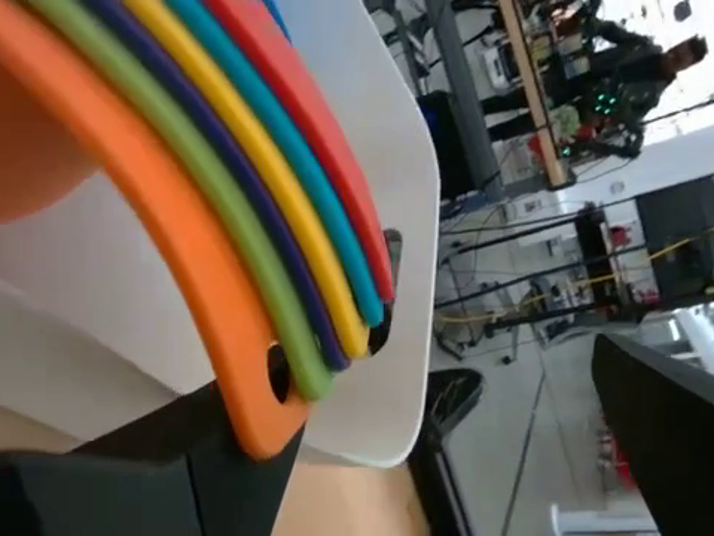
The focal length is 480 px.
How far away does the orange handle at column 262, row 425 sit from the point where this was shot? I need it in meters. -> Along the camera's viewing axis, the orange handle at column 262, row 425 is 0.072 meters out.
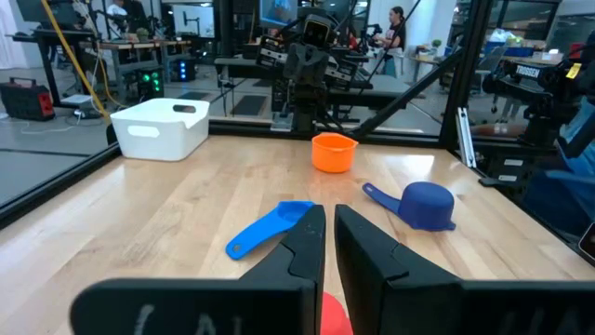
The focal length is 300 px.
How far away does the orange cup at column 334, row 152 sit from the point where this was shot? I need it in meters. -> Along the camera's viewing axis, the orange cup at column 334, row 152 is 0.560 meters out.
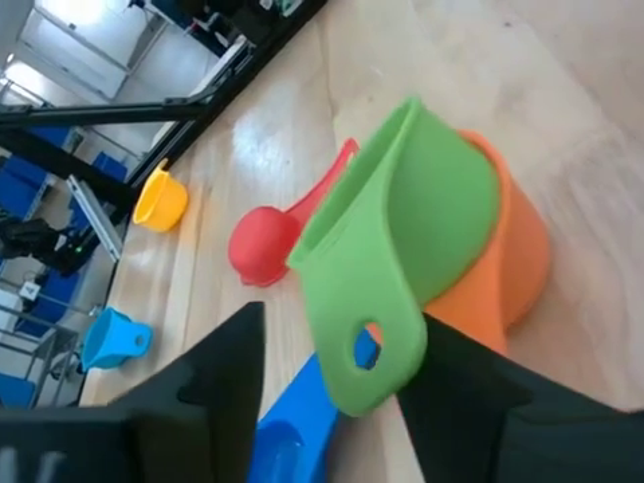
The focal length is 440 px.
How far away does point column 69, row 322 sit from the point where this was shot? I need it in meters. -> Along the camera's viewing axis, point column 69, row 322 is 3.090 meters out.
